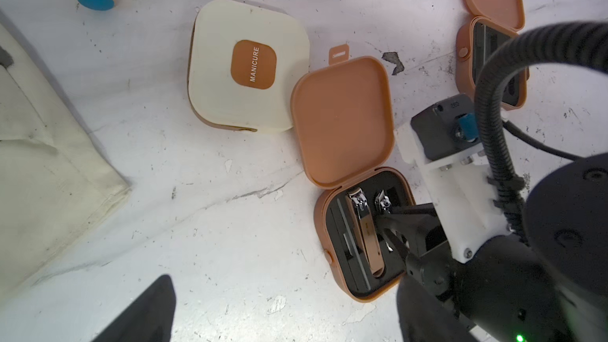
finger alignment to the cream rounded-square plastic case at column 249, row 47:
Left by 37 mm, up by 49 mm.
the cream rounded-square plastic case at column 249, row 47 along-axis offset from the jaw tips:
188 mm.
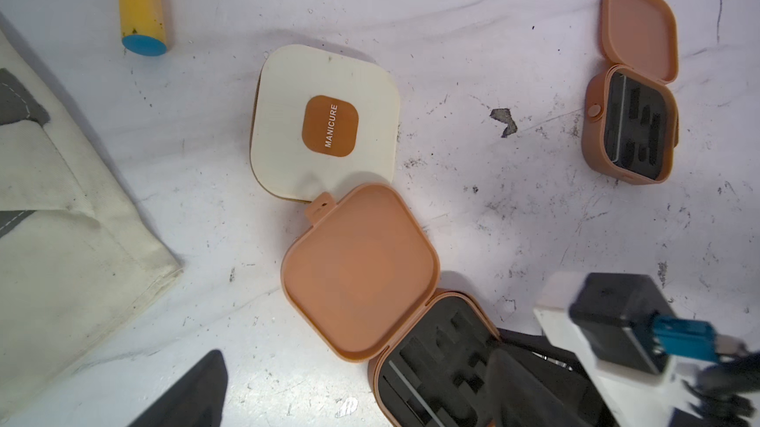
finger alignment to the brown label at column 330, row 121:
Left by 23 mm, up by 38 mm.
the brown label at column 330, row 121 along-axis offset from the jaw tips:
159 mm.
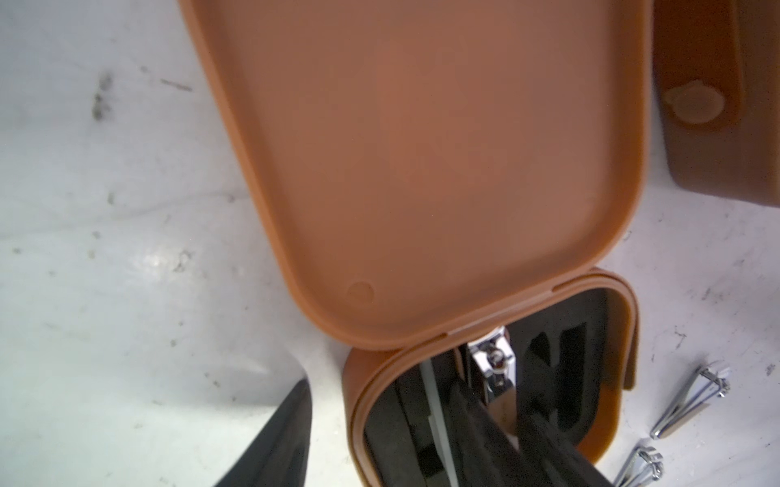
finger alignment to the brown case at column 437, row 132:
Right by 13 mm, up by 80 mm.
the brown case at column 437, row 132 along-axis offset from the jaw tips:
9 mm.
